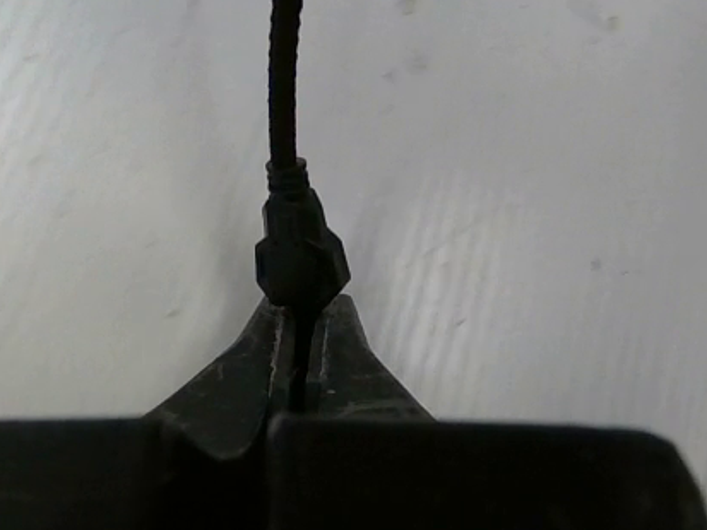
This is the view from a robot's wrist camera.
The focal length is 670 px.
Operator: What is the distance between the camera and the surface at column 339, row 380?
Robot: Maybe 9.4 centimetres.
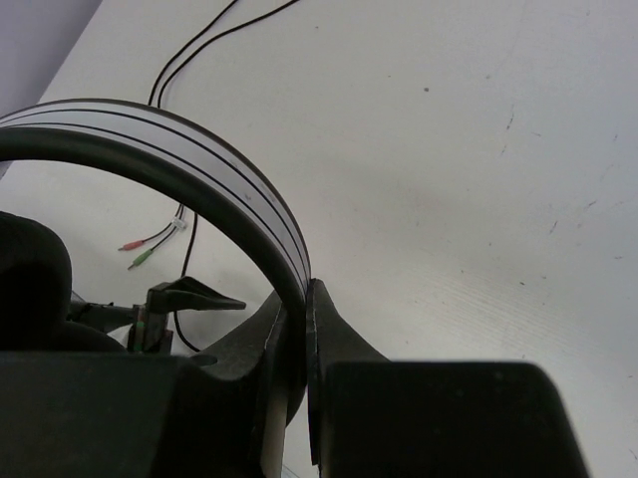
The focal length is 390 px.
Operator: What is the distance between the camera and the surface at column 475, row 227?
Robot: Maybe 43.5 centimetres.
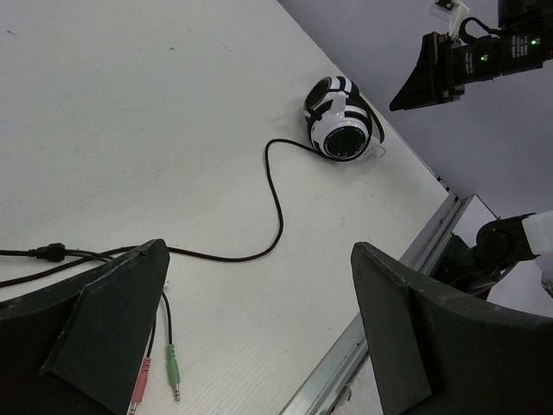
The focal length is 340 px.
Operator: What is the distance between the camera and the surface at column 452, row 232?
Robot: Maybe 64.5 centimetres.
